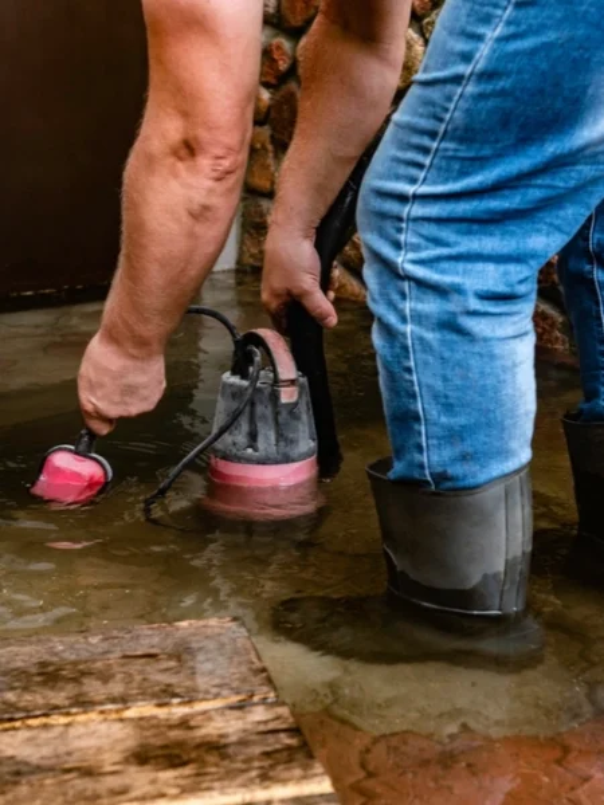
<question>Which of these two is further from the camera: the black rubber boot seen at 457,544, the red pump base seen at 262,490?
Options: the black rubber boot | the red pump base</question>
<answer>the red pump base</answer>
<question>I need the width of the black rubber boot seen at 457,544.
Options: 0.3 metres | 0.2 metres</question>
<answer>0.2 metres</answer>
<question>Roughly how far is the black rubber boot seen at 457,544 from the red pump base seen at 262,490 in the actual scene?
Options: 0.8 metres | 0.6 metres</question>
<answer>0.6 metres</answer>
